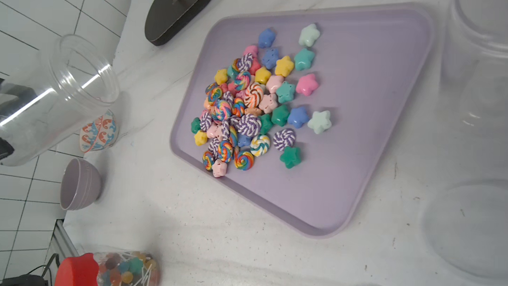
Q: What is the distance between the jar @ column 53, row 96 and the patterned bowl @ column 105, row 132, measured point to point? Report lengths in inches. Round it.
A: 16 in.
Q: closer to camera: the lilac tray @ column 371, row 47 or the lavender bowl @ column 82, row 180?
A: The lilac tray.
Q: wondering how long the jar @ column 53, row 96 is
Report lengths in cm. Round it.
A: 10 cm.
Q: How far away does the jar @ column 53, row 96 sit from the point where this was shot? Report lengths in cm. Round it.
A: 17 cm.
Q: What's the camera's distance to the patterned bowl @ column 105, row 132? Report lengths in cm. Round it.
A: 54 cm.
